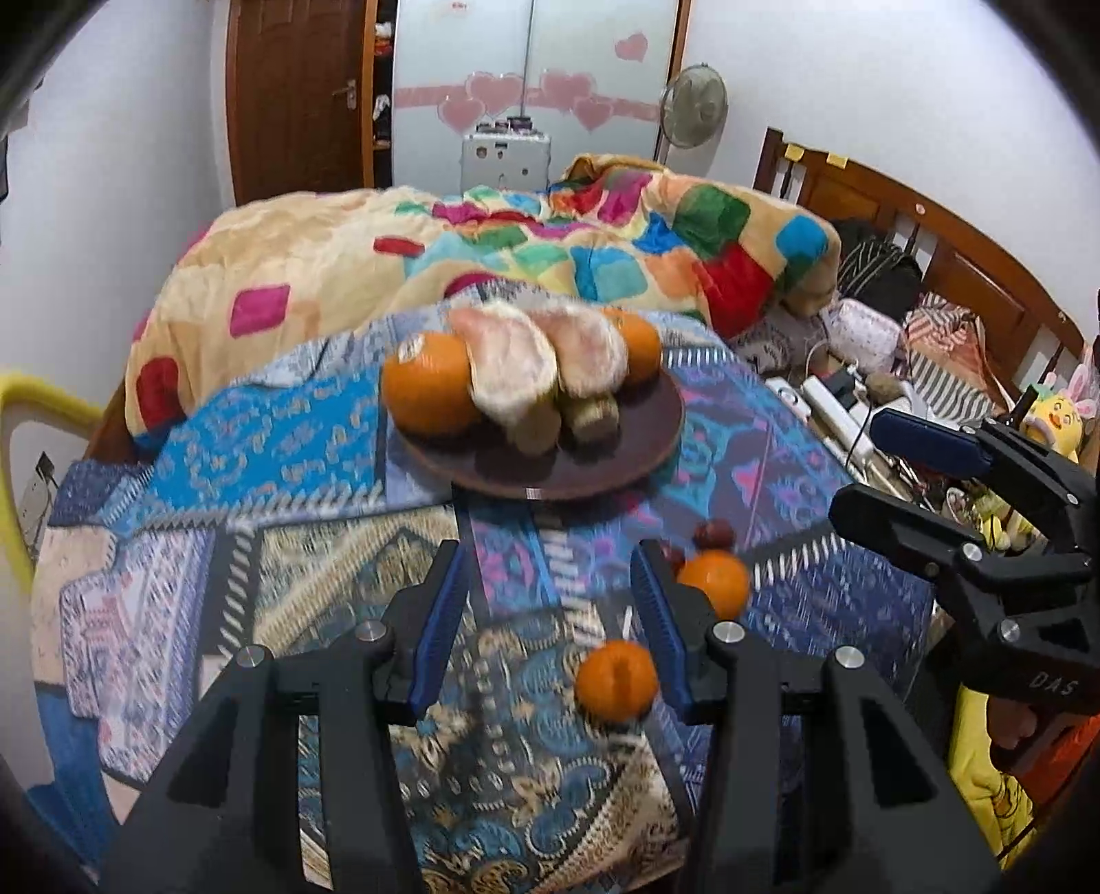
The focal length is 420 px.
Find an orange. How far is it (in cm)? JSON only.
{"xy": [425, 377], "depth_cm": 22.3}
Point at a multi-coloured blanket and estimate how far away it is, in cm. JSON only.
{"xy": [284, 271], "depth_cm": 48.8}
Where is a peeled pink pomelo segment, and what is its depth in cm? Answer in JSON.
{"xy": [513, 364], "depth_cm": 22.6}
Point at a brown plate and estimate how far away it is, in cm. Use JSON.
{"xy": [479, 461], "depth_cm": 24.6}
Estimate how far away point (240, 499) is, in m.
0.216
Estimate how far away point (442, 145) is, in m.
1.553
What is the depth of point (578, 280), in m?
0.578
